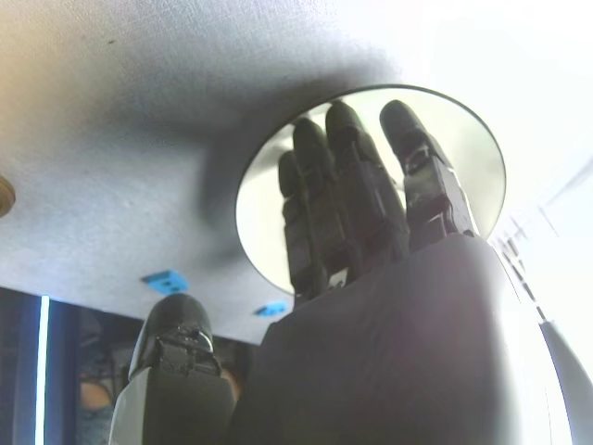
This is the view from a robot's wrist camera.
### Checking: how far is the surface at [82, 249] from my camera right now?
22.5 centimetres.

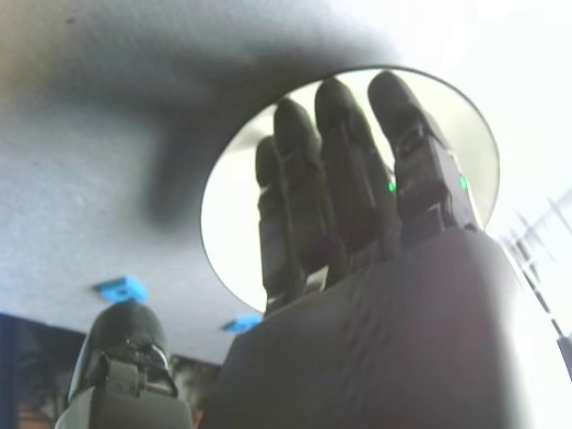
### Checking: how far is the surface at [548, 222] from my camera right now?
53.9 centimetres.

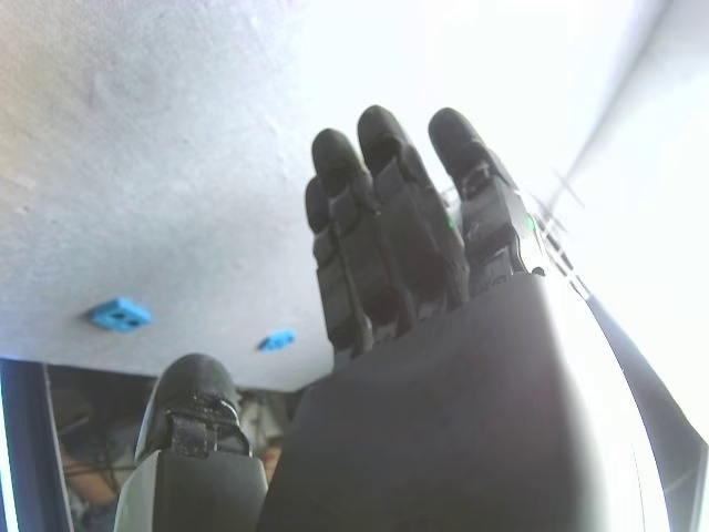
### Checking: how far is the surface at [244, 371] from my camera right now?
60.2 centimetres.

